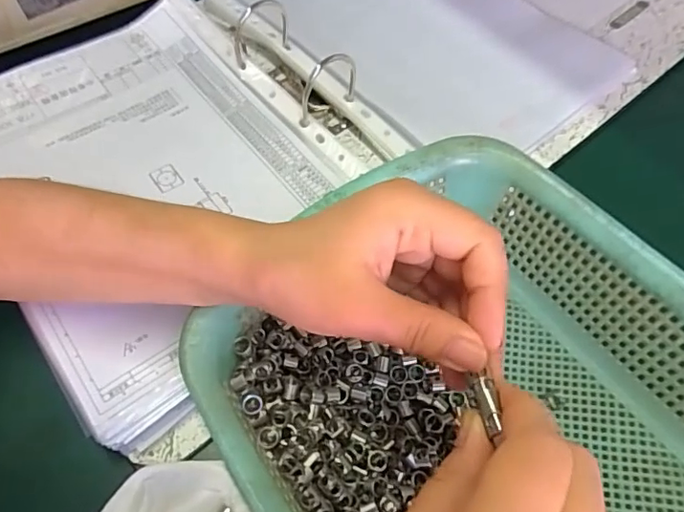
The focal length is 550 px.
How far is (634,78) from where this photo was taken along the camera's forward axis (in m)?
0.468

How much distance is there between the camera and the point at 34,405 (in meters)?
0.324

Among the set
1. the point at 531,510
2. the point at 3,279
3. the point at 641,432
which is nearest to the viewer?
the point at 531,510

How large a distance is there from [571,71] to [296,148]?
25.0 centimetres

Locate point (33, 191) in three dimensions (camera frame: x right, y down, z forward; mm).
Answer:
(-160, -33, 275)

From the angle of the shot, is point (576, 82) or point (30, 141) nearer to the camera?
point (30, 141)

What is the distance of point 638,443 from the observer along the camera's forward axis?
307mm

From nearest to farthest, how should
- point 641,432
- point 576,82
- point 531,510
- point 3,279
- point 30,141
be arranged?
point 531,510 → point 3,279 → point 641,432 → point 30,141 → point 576,82

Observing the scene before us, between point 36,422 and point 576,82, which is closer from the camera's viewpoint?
point 36,422

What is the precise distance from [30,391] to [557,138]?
414 millimetres

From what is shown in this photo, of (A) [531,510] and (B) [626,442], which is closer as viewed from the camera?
(A) [531,510]

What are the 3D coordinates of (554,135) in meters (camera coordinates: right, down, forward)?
(0.163, -0.093, 0.434)

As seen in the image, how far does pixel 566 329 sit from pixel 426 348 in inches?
6.39

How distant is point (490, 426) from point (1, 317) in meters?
0.309

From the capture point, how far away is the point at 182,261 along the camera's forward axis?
24.0cm

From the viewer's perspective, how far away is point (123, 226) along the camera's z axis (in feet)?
0.823

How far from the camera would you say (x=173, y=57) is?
43.9 centimetres

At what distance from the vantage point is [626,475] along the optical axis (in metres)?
0.304

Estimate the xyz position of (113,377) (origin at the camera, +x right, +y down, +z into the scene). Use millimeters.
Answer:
(-130, 70, 302)

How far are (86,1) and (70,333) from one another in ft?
0.957

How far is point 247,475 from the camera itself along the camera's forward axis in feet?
0.759

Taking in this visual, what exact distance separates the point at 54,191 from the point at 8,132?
0.527 ft

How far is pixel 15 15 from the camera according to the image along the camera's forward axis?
41.6 cm
